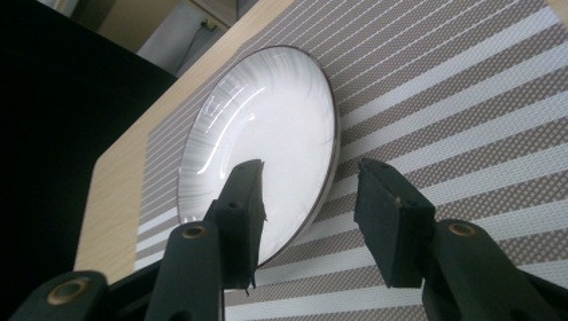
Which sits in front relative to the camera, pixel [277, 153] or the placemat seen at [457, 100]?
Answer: the placemat seen at [457, 100]
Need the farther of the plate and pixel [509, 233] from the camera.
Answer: the plate
